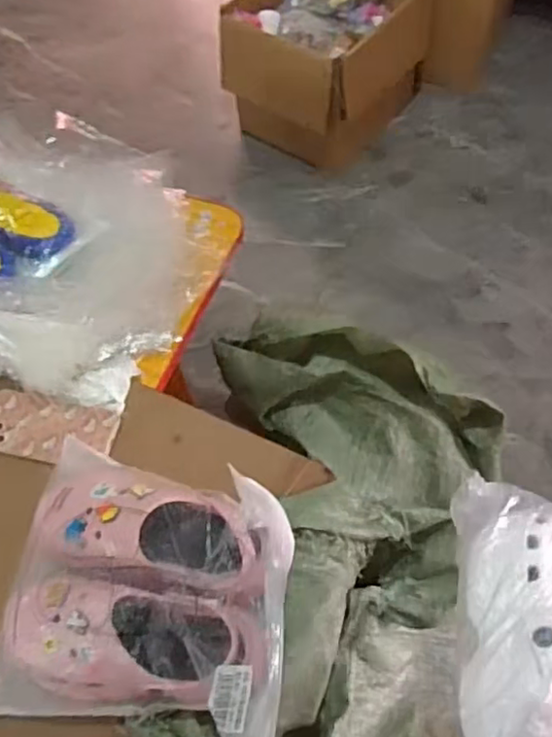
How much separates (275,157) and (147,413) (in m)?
1.323

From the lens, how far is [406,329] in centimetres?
166.7

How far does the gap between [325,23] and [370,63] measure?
0.197 m

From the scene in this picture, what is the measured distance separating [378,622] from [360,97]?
1468 mm

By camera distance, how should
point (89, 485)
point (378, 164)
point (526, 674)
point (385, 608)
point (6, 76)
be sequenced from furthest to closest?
point (6, 76) > point (378, 164) > point (385, 608) > point (89, 485) > point (526, 674)

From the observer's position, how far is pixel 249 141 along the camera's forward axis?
6.576 ft

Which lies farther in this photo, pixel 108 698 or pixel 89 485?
pixel 89 485

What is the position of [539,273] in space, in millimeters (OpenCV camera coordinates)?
(687, -228, 1604)

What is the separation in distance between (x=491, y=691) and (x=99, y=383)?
588 mm

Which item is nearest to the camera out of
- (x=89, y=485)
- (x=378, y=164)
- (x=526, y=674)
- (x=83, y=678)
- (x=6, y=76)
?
(x=526, y=674)

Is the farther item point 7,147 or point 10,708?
point 7,147

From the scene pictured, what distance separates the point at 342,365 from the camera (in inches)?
36.14

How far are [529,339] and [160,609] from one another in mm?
1332

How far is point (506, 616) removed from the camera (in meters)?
0.445

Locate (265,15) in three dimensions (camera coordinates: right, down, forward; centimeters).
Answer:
(-0.7, -86.5, 175.1)

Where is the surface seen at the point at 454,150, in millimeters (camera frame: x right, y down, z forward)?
(540, -619, 1920)

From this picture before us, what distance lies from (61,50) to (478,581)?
7.563ft

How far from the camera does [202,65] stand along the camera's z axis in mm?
2237

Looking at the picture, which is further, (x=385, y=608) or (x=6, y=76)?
(x=6, y=76)

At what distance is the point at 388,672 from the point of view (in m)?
0.787

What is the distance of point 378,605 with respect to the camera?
734 millimetres

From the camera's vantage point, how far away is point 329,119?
5.614 ft

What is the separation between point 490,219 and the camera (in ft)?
5.853
